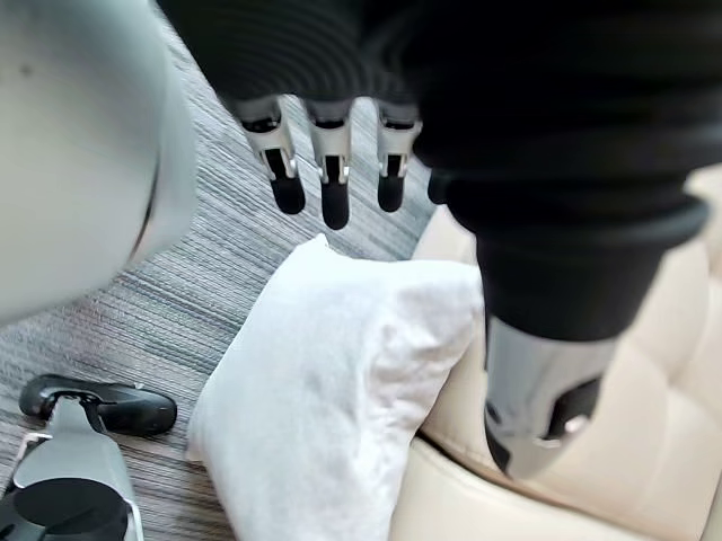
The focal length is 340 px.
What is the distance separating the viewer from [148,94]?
136mm

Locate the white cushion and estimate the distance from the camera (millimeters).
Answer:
(327,395), 338 millimeters

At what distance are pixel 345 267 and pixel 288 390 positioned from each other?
161mm

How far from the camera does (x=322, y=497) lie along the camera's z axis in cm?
31.8

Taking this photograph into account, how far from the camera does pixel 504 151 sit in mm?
48

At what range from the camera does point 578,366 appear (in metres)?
0.062

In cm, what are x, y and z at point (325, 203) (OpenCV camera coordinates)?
(-2.3, -3.9, 17.3)

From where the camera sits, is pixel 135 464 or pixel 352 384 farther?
pixel 135 464

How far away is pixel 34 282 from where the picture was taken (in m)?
0.124

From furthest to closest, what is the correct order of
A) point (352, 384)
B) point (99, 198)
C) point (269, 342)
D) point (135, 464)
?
point (135, 464) > point (269, 342) > point (352, 384) > point (99, 198)

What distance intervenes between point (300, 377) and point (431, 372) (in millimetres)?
143

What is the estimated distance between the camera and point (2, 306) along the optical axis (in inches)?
4.72

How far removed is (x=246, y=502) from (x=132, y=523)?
104 mm

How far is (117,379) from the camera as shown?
0.541 meters

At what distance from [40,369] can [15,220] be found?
0.555m

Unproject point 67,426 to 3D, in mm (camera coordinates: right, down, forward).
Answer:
(-369, 179, 413)

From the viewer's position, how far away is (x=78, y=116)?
114mm

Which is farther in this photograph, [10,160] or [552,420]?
[10,160]
